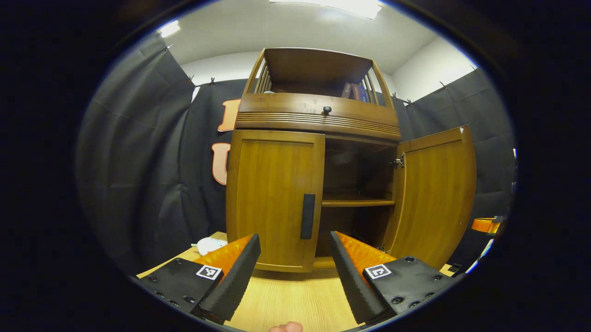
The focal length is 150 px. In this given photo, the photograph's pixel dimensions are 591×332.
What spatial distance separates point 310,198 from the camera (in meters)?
0.379

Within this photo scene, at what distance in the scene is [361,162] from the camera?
742 millimetres

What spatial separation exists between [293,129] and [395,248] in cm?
55.9

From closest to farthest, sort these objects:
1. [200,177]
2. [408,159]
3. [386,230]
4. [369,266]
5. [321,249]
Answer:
[369,266]
[408,159]
[386,230]
[321,249]
[200,177]

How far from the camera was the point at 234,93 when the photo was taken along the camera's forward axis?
95.3 centimetres

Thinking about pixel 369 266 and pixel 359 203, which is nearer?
pixel 369 266

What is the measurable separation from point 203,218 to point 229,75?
56.73 inches

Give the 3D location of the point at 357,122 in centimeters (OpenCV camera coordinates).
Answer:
(20.3, -16.9, 42.6)

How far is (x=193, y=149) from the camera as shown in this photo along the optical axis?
0.871 m

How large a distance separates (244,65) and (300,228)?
167.8 centimetres

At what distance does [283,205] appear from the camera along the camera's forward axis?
0.406m

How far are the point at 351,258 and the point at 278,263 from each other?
42.8 centimetres

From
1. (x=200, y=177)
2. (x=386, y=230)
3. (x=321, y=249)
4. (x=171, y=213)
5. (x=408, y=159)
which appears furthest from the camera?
(x=200, y=177)

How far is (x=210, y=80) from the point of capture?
100.3 cm

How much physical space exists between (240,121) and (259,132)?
0.082 m

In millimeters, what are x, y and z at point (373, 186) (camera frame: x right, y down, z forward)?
(357, 93, 595)

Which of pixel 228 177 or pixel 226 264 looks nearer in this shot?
pixel 226 264

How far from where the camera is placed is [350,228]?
0.758 m

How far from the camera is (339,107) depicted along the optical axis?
17.06 inches

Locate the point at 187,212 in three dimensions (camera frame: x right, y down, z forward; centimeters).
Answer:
(-73.6, 34.3, 78.0)

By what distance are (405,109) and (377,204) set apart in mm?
1266

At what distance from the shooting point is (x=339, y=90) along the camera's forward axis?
0.821m

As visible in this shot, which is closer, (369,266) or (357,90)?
(369,266)
